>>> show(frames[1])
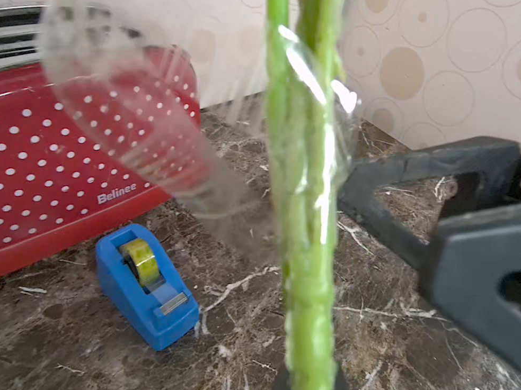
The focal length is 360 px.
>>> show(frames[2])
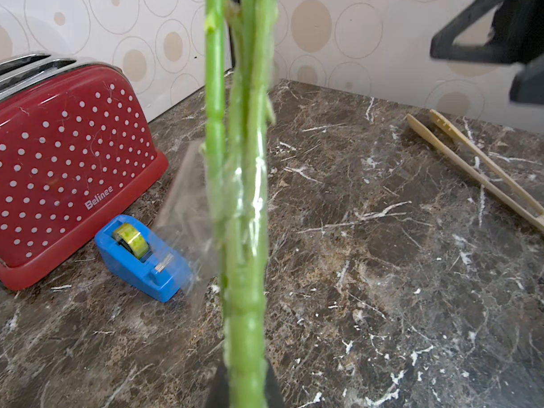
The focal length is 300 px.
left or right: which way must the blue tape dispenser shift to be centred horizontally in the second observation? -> right
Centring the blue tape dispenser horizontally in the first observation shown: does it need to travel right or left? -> right
